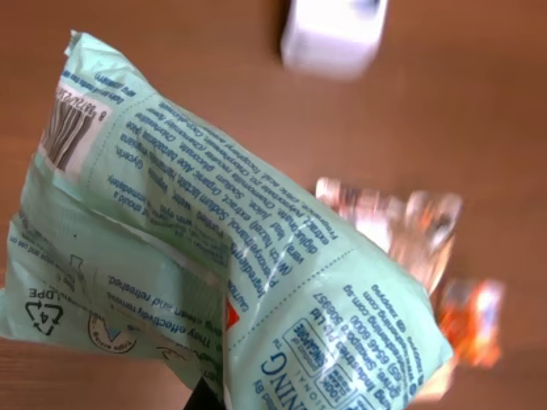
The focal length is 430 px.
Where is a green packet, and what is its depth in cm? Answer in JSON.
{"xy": [185, 263], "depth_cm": 8.1}
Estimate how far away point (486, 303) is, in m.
0.409
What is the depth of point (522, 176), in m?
0.484
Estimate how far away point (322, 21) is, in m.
0.390
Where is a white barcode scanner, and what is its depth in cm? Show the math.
Location: (333, 26)
Opposite edges: (282, 39), (379, 39)
Size in pixels = 379 − 282 = 97 px
Physical size ≈ 9.3 cm
Distance from the camera = focal length × physical size / size in pixels = 430 × 9.3 / 97 = 41.2 cm
